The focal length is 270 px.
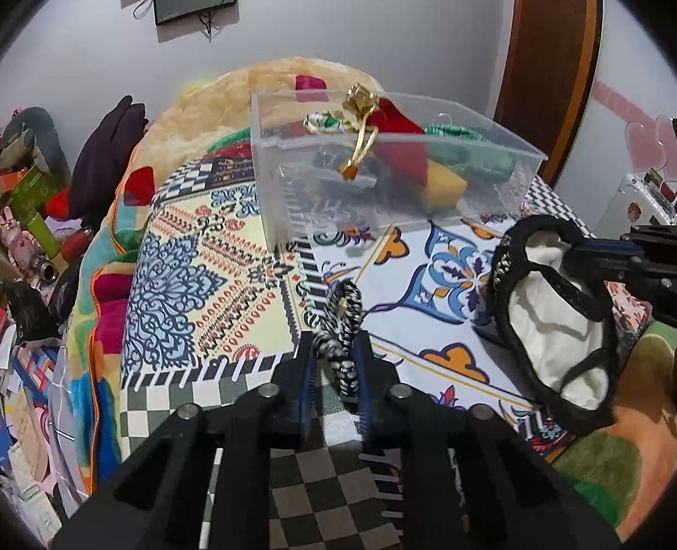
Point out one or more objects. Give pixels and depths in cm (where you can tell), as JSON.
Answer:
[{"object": "clear plastic box", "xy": [292, 209]}, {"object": "patterned spread", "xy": [197, 270], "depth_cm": 16.2}, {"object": "cream fluffy blanket", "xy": [231, 104], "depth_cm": 49.7}, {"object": "red cloth", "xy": [408, 160], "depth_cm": 15.1}, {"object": "black-and-white braided cord", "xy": [342, 335]}]

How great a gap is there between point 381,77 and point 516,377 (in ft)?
5.675

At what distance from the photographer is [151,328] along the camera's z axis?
0.430 ft

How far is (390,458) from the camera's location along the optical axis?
9.8cm

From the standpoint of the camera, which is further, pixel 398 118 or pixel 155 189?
pixel 155 189

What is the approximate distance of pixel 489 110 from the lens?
166.4 centimetres

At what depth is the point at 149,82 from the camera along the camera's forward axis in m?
0.818

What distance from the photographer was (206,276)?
160 mm

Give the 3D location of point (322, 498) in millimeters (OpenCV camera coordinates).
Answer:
(-7, 96, 84)

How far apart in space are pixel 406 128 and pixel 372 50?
4.922 feet

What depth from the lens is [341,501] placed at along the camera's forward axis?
8.4cm

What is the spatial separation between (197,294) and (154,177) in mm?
451

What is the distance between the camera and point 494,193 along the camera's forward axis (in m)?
0.199

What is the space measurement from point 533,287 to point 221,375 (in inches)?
6.77

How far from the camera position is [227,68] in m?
0.967

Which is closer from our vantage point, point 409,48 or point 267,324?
point 267,324

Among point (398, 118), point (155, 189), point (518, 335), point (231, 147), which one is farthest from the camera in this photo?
point (155, 189)

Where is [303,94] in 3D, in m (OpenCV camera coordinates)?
(-0.036, -0.185, 0.228)
